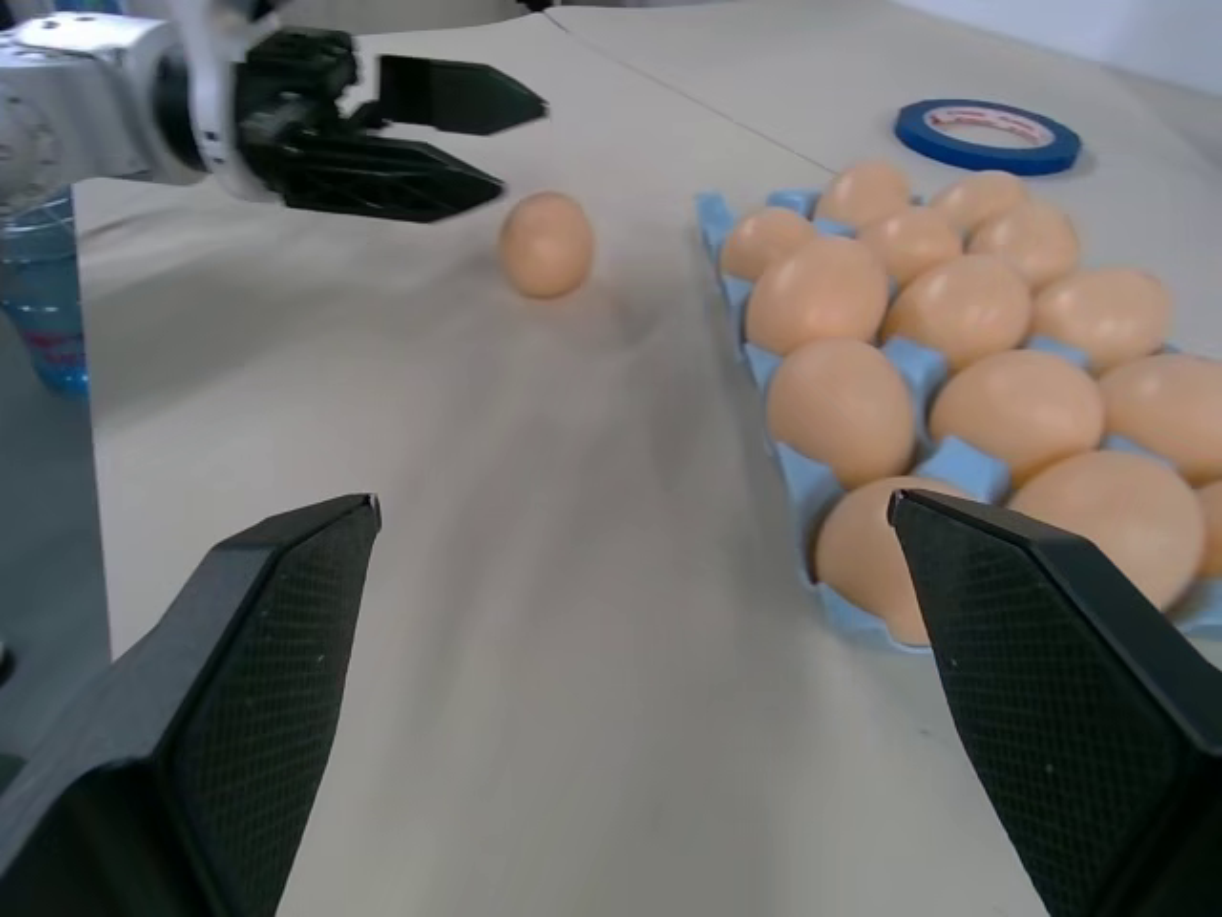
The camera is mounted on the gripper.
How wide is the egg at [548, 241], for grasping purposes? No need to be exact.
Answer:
4 cm
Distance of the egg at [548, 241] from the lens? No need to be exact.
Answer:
30 cm
